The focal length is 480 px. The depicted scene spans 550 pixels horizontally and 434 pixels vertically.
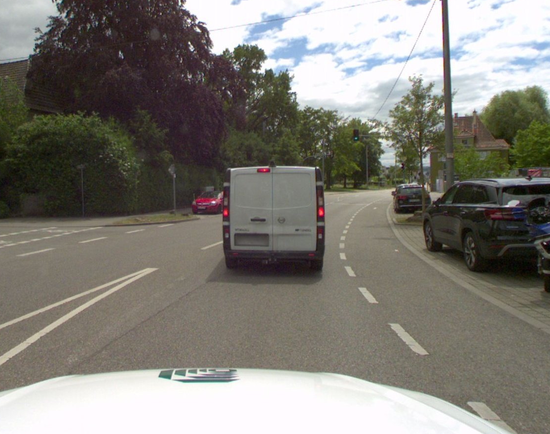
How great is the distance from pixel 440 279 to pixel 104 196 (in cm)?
2074

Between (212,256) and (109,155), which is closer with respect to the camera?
(212,256)

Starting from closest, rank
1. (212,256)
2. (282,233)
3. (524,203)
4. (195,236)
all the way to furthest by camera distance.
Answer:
(524,203) → (282,233) → (212,256) → (195,236)

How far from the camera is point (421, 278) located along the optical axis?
8665 mm

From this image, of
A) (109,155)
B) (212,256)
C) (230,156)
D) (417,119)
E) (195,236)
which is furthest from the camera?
(230,156)

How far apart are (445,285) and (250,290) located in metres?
3.02

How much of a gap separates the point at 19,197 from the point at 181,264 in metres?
19.1

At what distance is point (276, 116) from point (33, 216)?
40268mm

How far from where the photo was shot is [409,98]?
21.2 metres

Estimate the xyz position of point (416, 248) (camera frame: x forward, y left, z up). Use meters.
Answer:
(12.63, -3.31, -0.72)

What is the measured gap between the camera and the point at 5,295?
21.4ft

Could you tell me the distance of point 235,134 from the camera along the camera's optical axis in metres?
51.3

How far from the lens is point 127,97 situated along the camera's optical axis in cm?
3124

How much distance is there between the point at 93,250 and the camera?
1212cm

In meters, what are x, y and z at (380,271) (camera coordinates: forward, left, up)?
(9.22, -1.81, -0.96)

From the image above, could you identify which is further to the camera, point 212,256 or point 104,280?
point 212,256

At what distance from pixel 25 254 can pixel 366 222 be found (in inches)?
552

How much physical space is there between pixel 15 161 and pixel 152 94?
1046 centimetres

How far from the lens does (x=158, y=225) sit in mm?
20755

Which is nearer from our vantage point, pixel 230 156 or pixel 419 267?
pixel 419 267

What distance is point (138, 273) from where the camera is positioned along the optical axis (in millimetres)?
8307

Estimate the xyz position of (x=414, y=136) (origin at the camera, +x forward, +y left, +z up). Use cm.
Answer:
(2124, -561, 337)

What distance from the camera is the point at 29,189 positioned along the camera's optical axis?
23.9 m
